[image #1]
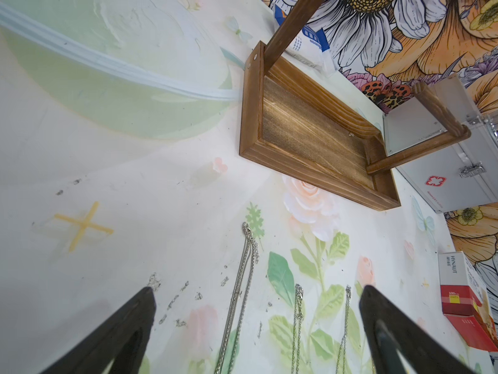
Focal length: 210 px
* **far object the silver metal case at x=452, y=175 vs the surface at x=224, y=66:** The silver metal case at x=452, y=175
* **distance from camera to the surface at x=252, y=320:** 188 millimetres
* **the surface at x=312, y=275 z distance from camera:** 243 millimetres
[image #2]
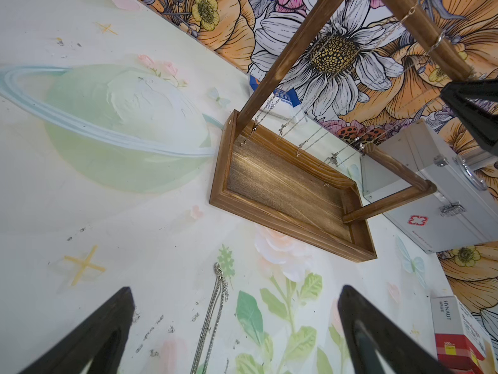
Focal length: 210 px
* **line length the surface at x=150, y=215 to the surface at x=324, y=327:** 265 millimetres
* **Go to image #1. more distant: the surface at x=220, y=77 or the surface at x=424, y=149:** The surface at x=424, y=149
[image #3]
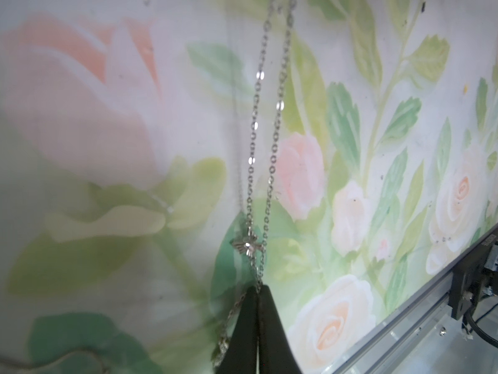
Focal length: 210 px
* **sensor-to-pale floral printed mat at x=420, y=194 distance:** 161 millimetres
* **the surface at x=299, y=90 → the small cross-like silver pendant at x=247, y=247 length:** 68 millimetres
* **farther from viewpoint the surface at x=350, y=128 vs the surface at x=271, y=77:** The surface at x=350, y=128
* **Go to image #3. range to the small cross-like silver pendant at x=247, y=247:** 92 millimetres
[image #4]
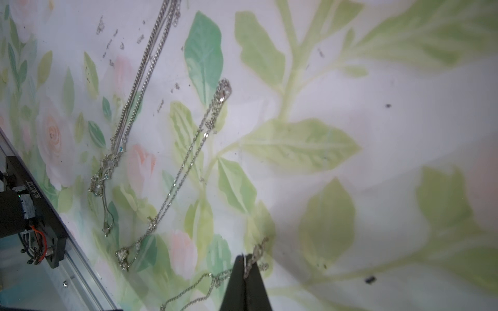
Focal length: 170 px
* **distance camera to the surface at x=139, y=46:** 140 millimetres
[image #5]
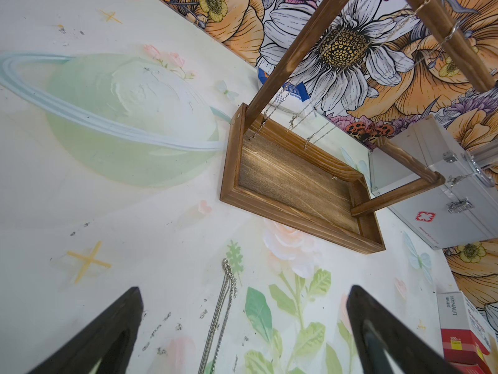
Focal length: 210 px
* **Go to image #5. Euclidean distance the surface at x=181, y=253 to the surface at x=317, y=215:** 235 millimetres
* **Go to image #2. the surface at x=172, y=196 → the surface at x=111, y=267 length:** 93 millimetres
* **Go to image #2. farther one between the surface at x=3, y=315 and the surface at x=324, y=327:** The surface at x=324, y=327
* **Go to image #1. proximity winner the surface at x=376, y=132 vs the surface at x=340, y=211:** The surface at x=340, y=211
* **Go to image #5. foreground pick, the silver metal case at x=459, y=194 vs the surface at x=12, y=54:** The surface at x=12, y=54
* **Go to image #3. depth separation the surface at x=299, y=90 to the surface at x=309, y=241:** 20 millimetres
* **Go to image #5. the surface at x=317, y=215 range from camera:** 360 millimetres
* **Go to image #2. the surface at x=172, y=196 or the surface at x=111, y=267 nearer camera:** The surface at x=111, y=267
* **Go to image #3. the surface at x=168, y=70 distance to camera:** 66 millimetres
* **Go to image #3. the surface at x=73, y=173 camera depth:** 61 millimetres
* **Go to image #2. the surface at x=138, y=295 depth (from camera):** 189 millimetres
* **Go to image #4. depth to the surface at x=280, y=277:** 108 millimetres
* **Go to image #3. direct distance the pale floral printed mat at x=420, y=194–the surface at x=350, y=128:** 104 millimetres
